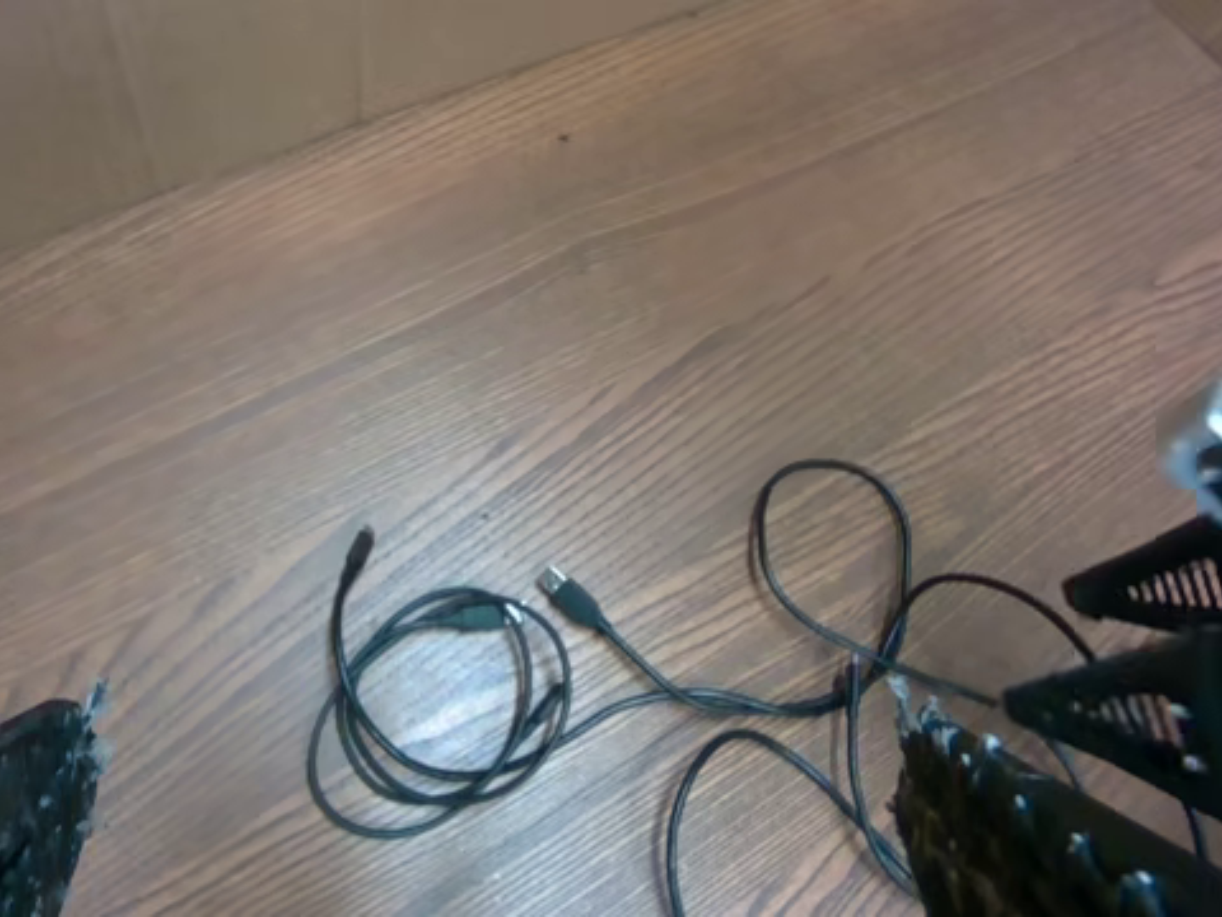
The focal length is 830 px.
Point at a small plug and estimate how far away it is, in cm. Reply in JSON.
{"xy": [568, 597], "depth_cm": 47.1}
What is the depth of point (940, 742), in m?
0.087
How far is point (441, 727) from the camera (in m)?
0.438
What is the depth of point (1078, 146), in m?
0.680
